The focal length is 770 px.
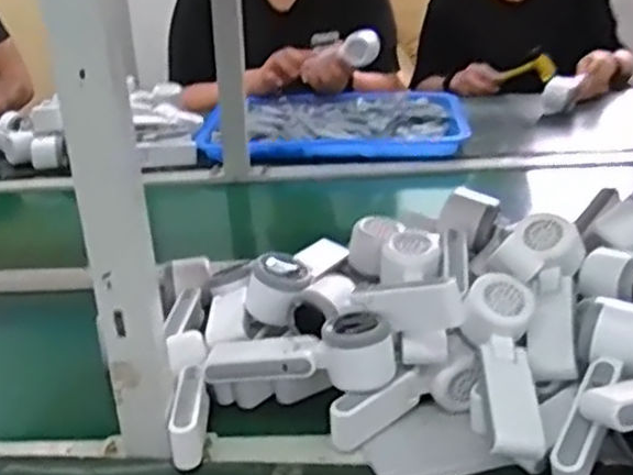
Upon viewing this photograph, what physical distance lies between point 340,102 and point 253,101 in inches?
7.01

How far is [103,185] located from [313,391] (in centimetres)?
30.6

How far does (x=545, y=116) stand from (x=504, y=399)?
0.986 metres

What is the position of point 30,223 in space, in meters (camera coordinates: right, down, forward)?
(-0.854, -0.041, 2.237)

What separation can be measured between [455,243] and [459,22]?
126.3 cm

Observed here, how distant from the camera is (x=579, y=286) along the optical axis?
2.383 ft

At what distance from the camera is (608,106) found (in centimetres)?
157.6

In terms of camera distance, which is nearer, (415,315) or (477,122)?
(415,315)

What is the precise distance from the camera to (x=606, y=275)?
719 millimetres

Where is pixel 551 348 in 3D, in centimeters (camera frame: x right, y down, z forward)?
(20.4, 9.6, 68.7)

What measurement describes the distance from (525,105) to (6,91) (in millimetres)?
1126

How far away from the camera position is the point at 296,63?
1.480 meters

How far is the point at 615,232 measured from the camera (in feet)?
2.479

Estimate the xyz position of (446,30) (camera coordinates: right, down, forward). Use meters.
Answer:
(0.319, -0.511, 1.926)

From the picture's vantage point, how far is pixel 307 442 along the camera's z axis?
2.184 feet

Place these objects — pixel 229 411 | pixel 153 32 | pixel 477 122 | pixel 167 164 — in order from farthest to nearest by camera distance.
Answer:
pixel 153 32
pixel 477 122
pixel 167 164
pixel 229 411

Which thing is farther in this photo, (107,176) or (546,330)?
(546,330)

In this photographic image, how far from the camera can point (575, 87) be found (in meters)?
1.488

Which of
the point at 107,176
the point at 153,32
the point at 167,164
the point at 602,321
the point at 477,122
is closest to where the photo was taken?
the point at 107,176

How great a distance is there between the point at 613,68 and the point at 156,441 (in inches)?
50.62

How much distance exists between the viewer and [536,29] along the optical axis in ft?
6.079

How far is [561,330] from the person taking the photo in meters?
0.693
